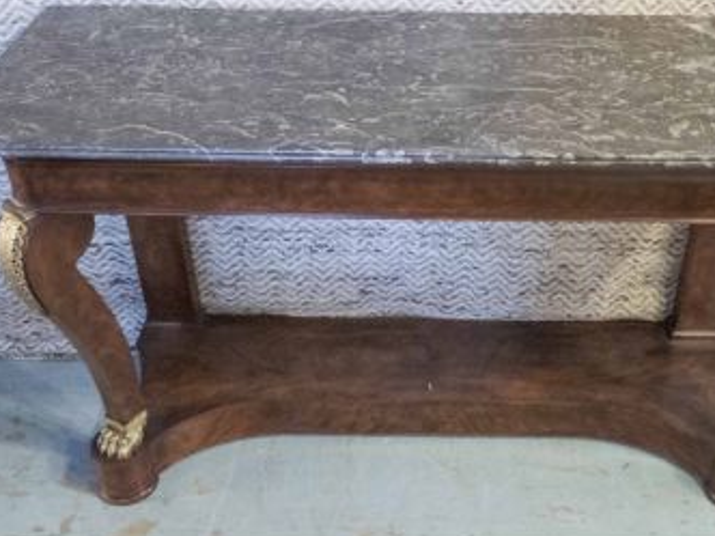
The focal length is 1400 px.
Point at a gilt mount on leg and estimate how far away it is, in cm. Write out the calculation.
Location: (16, 252)
Opposite edges: (7, 201), (33, 311)
Size in the image = sqrt((33 - 7)^2 + (311 - 201)^2) = 113 px
Real size ≈ 18.2 cm
Distance = focal length * real size / size in the image = 1400 * 18.2 / 113 = 225.5 cm
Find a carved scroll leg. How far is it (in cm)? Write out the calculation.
Location: (89, 332)
Opposite edges: (11, 203), (147, 494)
Size in the image = sqrt((147 - 11)^2 + (494 - 203)^2) = 321 px
Real size ≈ 55.5 cm
Distance = focal length * real size / size in the image = 1400 * 55.5 / 321 = 242.1 cm
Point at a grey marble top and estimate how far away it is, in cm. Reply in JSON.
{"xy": [429, 93], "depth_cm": 228.0}
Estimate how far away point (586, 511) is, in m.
2.70
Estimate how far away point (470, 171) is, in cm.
218.1
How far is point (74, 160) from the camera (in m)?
2.19
